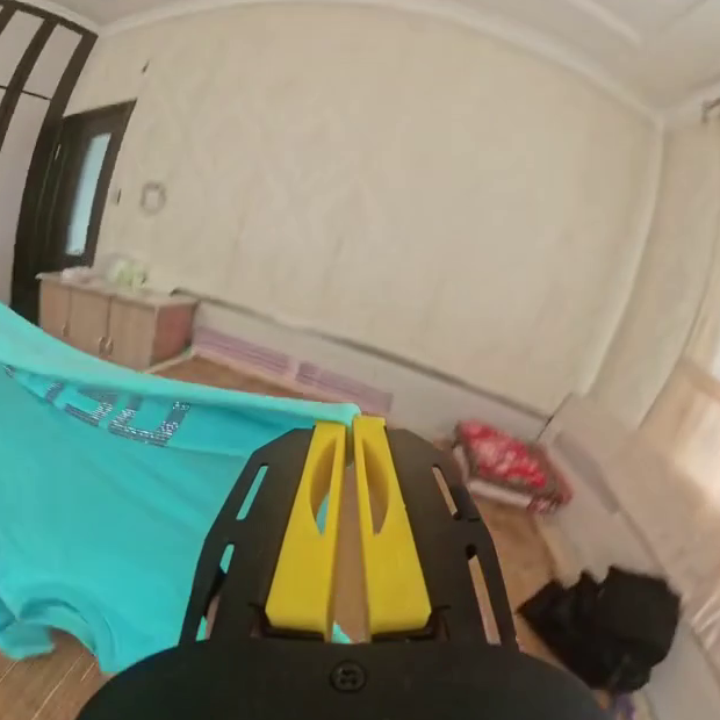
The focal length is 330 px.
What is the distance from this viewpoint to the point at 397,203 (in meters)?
1.627

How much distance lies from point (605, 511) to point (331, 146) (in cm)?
214.5

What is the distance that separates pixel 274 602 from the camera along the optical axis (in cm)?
5.2

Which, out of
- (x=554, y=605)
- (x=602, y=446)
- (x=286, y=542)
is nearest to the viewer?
(x=286, y=542)

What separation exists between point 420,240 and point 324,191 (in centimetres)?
56.8

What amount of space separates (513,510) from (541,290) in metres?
1.140

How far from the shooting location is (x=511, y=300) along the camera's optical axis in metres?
1.657

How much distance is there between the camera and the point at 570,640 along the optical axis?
0.535 meters

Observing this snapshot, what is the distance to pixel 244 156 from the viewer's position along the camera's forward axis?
5.380 ft

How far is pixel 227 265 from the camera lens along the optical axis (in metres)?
1.771

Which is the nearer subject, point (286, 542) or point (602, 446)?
point (286, 542)

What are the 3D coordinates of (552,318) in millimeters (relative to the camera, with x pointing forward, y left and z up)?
(1646, -1054, 260)

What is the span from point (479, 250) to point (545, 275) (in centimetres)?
39.1

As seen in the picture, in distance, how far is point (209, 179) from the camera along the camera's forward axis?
5.517 feet

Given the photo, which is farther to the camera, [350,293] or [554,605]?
[350,293]

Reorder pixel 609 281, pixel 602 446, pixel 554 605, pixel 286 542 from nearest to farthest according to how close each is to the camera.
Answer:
pixel 286 542, pixel 554 605, pixel 602 446, pixel 609 281

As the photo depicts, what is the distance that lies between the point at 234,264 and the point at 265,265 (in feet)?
0.630

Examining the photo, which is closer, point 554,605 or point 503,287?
point 554,605

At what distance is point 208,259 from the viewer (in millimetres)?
1775

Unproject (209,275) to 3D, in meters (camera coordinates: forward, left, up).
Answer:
(1.792, 0.869, 0.519)

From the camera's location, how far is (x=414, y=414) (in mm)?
1790

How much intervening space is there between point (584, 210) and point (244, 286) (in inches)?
77.09

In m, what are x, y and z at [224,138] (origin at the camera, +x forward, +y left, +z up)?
(1.627, 0.758, 1.337)
